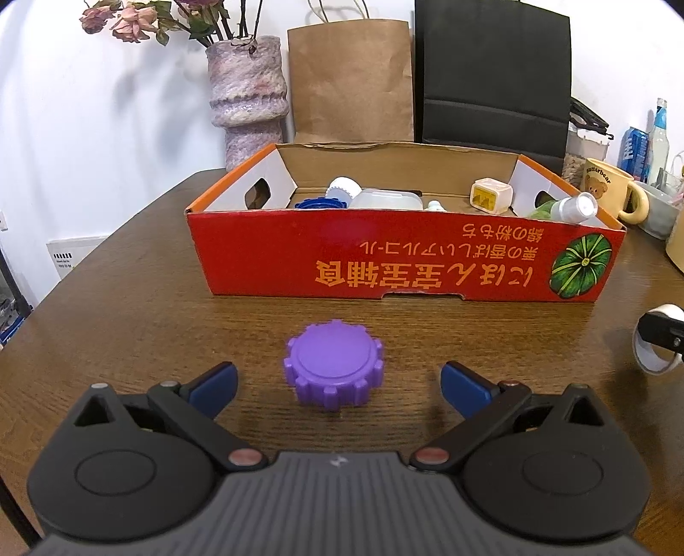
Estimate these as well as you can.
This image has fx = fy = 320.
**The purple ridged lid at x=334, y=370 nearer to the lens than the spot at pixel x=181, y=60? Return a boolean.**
True

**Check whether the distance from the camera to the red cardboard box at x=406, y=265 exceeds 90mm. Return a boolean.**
True

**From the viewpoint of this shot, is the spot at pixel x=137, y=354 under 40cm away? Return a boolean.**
True

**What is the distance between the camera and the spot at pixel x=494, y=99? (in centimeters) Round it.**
39

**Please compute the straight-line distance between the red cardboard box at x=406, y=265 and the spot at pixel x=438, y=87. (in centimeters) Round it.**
35

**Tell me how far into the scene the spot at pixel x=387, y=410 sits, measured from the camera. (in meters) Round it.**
0.16

